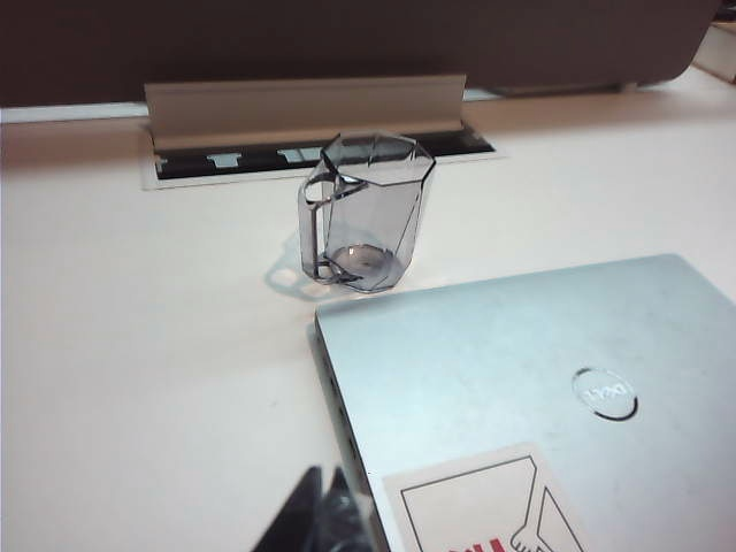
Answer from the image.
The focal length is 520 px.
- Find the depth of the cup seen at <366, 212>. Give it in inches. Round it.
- Its depth is about 14 inches.
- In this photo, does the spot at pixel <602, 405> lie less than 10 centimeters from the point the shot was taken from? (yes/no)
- No
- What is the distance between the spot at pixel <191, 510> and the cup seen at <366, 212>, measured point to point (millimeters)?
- My estimate is 204 millimeters.
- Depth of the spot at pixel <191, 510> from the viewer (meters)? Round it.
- The depth is 0.27 meters.
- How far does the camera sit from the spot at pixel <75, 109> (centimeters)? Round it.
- I'd estimate 57 centimeters.
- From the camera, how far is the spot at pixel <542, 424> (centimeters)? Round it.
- Its depth is about 31 centimeters.
